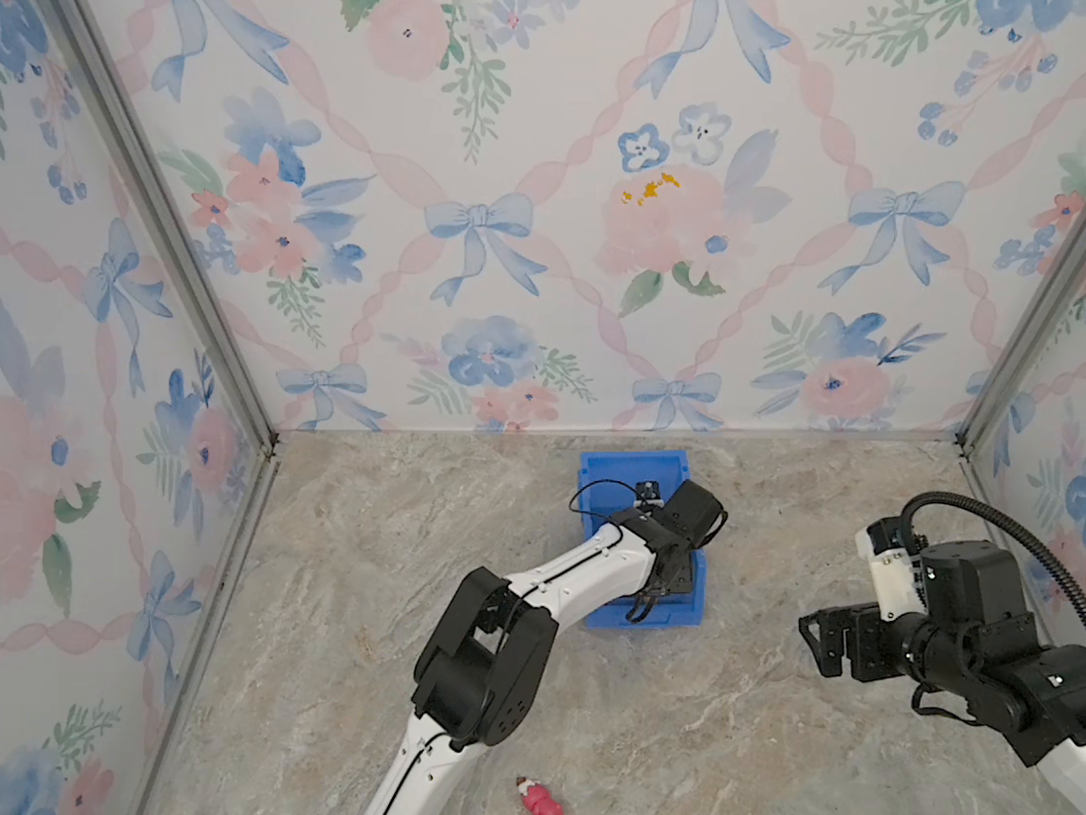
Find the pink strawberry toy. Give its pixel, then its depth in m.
(543, 813), 0.818 m
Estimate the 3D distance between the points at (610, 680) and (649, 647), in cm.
7.3
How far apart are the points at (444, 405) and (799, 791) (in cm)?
78.0
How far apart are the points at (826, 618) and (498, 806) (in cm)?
44.0
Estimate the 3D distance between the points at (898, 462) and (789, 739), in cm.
52.6
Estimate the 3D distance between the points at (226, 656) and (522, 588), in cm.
56.0
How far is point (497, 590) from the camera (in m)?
0.630
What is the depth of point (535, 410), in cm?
122.3
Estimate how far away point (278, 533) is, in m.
1.107
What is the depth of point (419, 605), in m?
1.029
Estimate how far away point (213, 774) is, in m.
0.879
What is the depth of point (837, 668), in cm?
69.7
